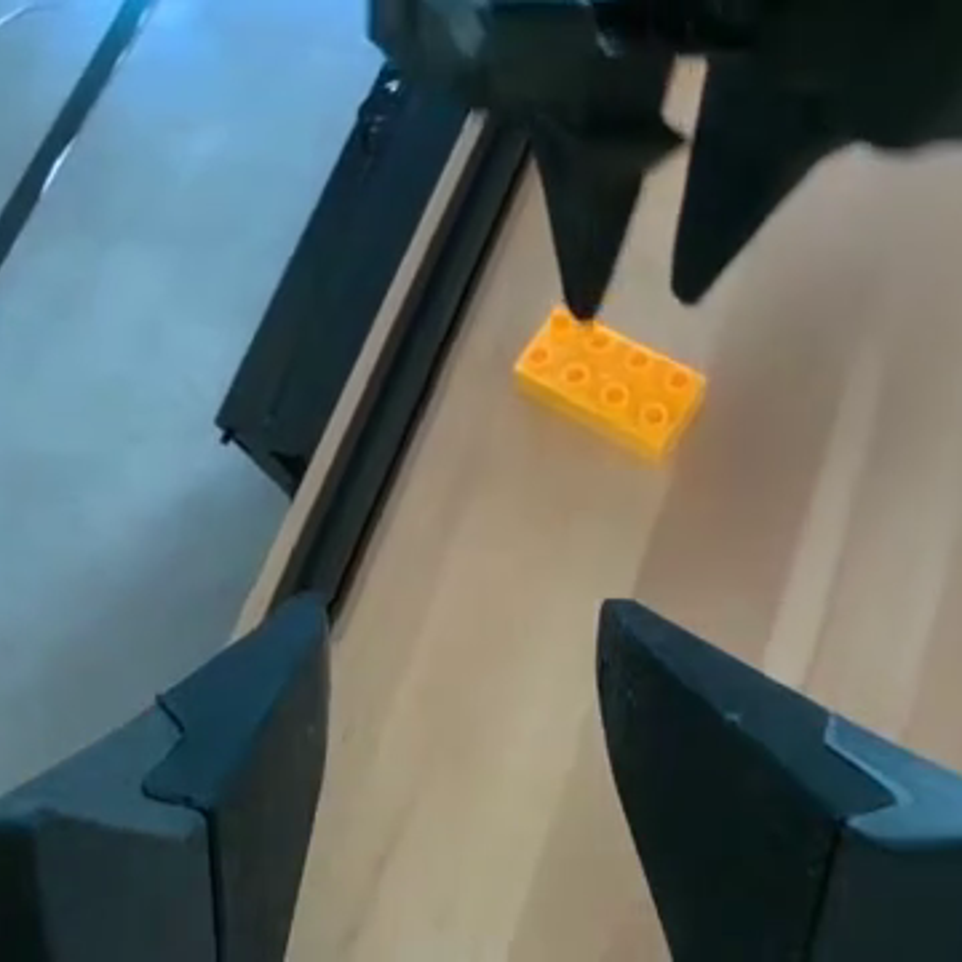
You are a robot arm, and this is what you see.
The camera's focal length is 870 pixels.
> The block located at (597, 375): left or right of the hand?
Right.
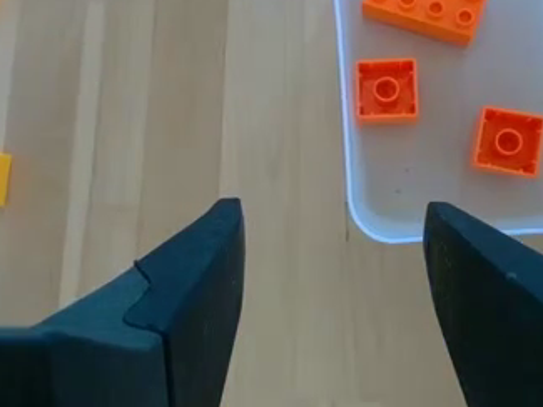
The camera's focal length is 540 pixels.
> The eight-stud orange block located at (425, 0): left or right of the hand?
Right.
